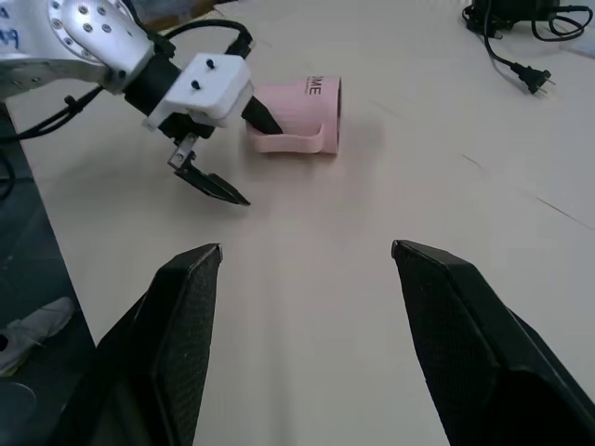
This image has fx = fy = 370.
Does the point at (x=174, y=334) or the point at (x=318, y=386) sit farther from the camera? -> The point at (x=318, y=386).
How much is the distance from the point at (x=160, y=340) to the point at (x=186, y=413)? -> 17 millimetres.
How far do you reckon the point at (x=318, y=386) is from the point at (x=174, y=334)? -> 220 millimetres.
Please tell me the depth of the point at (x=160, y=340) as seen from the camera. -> 60 millimetres.
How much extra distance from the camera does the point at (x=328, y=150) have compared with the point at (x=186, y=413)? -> 313 millimetres.
